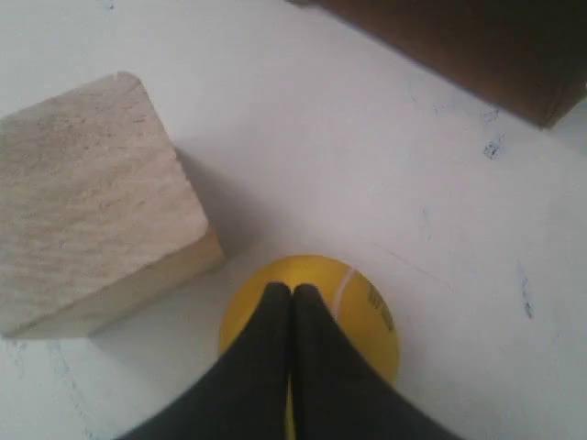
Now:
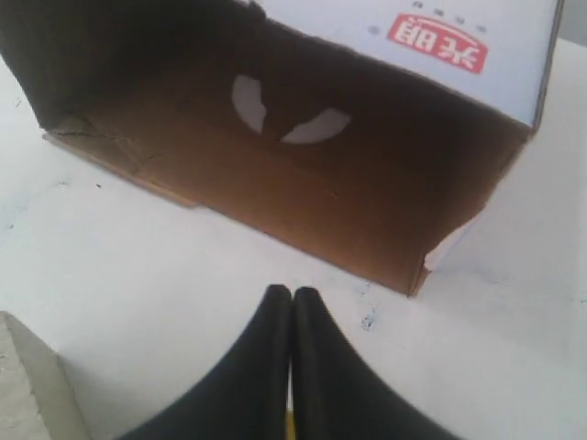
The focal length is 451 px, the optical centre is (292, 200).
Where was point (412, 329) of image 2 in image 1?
[540, 163]
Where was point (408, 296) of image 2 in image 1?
[541, 127]
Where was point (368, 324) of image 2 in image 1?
[492, 152]
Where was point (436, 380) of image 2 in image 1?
[558, 216]
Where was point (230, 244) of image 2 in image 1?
[345, 51]
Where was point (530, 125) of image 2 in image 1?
out of view
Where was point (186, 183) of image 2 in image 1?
out of view
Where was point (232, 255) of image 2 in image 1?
[346, 64]
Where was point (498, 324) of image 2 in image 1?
out of view
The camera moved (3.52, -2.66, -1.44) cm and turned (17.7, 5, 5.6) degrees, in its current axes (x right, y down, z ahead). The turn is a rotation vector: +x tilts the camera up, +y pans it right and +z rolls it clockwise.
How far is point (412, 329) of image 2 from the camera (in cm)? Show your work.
Match in image 1: (540, 163)
Lens distortion: small
Corrected for the turn = (540, 163) rotated by (-17.7, -5, -5.6) degrees = (496, 281)
Parallax in x = 496 − 412 = 84 px
Pixels from centre = 496 − 292 = 204 px
Depth = (focal length × move right − pixels from centre × move ahead) / parallax = (451 × 3.52 − 204 × (-1.44)) / 84 = (1587.52 − (-293.76)) / 84 = 1881.28 / 84 = 22.4 cm
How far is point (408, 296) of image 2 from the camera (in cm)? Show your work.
Match in image 1: (541, 127)
Lens distortion: small
Corrected for the turn = (541, 127) rotated by (-17.7, -5, -5.6) degrees = (489, 246)
Parallax in x = 489 − 408 = 81 px
Pixels from centre = 489 − 292 = 197 px
Depth = (focal length × move right − pixels from centre × move ahead) / parallax = (451 × 3.52 − 197 × (-1.44)) / 81 = (1587.52 − (-283.68)) / 81 = 1871.2 / 81 = 23.1 cm
